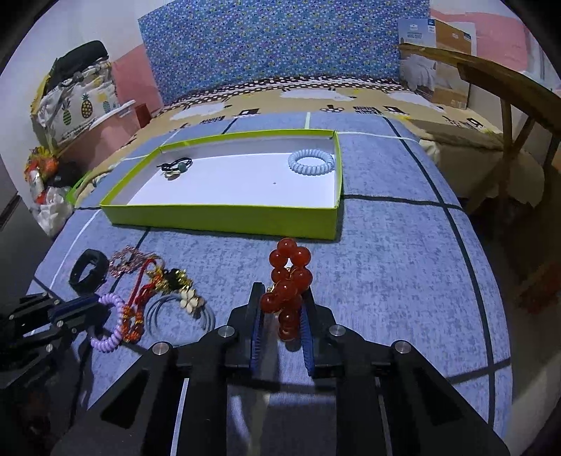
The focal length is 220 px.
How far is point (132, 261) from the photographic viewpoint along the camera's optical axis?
170 mm

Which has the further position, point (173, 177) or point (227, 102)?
point (227, 102)

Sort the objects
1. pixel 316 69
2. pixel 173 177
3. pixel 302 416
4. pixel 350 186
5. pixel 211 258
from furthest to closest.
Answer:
1. pixel 316 69
2. pixel 173 177
3. pixel 350 186
4. pixel 211 258
5. pixel 302 416

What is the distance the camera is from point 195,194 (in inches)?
9.18

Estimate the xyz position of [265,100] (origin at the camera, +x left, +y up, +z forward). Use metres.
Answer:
(0.058, 0.590, 0.810)

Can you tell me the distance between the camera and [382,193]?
0.20m

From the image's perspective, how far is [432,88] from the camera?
2.347 feet

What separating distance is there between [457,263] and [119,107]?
1.47 metres

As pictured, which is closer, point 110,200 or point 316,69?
point 110,200

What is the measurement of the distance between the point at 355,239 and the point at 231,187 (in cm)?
14.2

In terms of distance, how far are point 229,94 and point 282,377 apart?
1.30 meters

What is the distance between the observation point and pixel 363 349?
66mm

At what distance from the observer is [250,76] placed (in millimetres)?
1116

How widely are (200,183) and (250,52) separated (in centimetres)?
131.1

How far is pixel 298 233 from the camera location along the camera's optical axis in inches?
6.55

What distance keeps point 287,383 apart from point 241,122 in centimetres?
43.9

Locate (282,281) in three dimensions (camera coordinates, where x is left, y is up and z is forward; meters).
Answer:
(-0.002, -0.022, 0.101)

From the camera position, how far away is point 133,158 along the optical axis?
14.96 inches

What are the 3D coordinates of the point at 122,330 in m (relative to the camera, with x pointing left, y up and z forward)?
(0.119, -0.072, 0.120)

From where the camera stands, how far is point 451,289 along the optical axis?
4.72 inches

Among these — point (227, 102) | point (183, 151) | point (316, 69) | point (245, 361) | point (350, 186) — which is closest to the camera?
point (245, 361)

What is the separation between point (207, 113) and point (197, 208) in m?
0.82

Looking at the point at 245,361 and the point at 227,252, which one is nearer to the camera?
the point at 245,361
